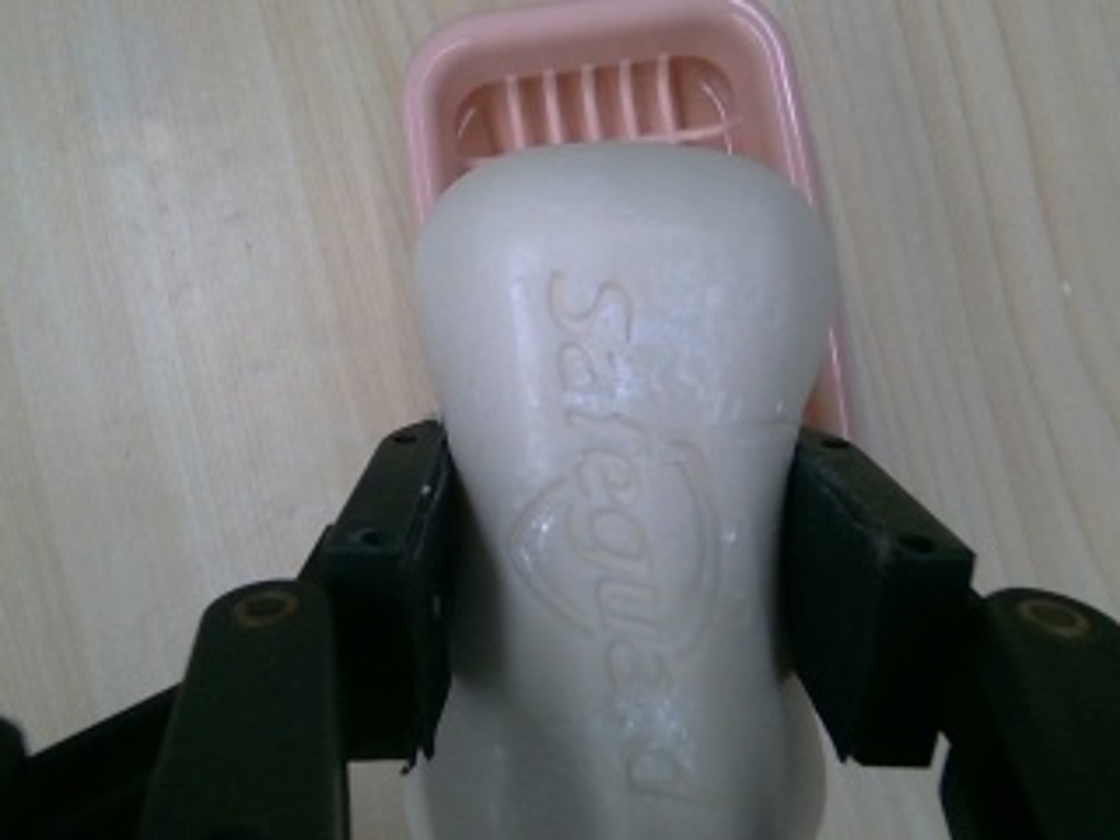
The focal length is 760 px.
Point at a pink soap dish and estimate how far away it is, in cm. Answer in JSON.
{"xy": [645, 71], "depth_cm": 16.7}
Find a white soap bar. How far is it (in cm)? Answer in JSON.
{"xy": [624, 264], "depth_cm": 6.8}
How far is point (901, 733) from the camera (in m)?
0.066
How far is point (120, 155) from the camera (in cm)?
19.3
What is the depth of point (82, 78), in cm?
19.4
